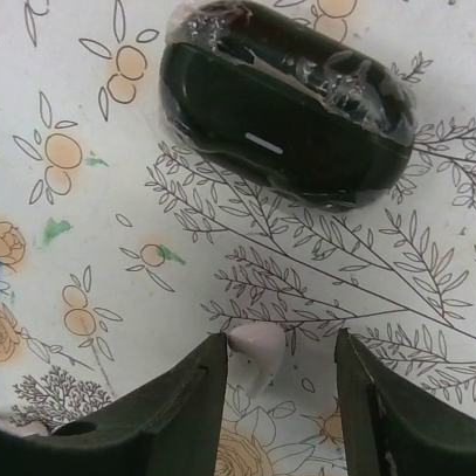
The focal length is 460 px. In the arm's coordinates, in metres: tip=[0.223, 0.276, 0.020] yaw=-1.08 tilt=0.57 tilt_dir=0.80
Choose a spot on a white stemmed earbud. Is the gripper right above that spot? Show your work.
White stemmed earbud: at (260, 339)
Where the gripper would land: (284, 338)
Error right in the image: about -0.008 m
Error up in the image: about 0.000 m
Image right, in the arm's axes = (cos(yaw), sin(yaw)) = (cos(-1.08), sin(-1.08)) = (0.471, -0.882)
Image up, in the arm's axes = (-sin(yaw), cos(yaw)) = (0.882, 0.471)
Move = error right * image right + error up * image up = -0.008 * (0.471, -0.882) + 0.000 * (0.882, 0.471) = (-0.004, 0.007) m
New position = tip + move = (0.223, 0.276) + (-0.004, 0.007) = (0.219, 0.283) m
Length of the move = sqrt((-0.004)^2 + 0.007^2) = 0.008 m
Lined up (within 0.02 m)? 0.008 < 0.02, so yes
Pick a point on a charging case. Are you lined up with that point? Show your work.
Charging case: at (287, 108)
Where the gripper would land: (284, 338)
Error right in the image: about 0.005 m
Error up in the image: about 0.071 m
Image right, in the arm's axes = (cos(yaw), sin(yaw)) = (cos(-1.08), sin(-1.08)) = (0.471, -0.882)
Image up, in the arm's axes = (-sin(yaw), cos(yaw)) = (0.882, 0.471)
Move = error right * image right + error up * image up = 0.005 * (0.471, -0.882) + 0.071 * (0.882, 0.471) = (0.065, 0.029) m
New position = tip + move = (0.223, 0.276) + (0.065, 0.029) = (0.288, 0.305) m
Length of the move = sqrt(0.065^2 + 0.029^2) = 0.071 m
Lined up (within 0.02 m)? 0.071 >= 0.02, so no
